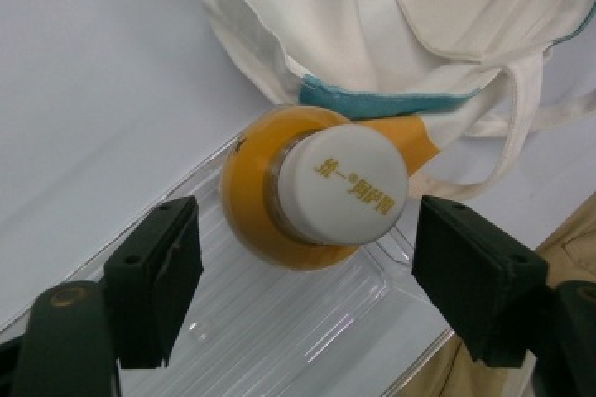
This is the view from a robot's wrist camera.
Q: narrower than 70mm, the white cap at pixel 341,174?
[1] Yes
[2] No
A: 1
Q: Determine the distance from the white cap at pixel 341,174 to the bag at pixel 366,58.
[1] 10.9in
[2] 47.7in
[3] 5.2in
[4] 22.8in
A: 3
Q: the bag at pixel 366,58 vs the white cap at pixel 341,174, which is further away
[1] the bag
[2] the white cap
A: 1
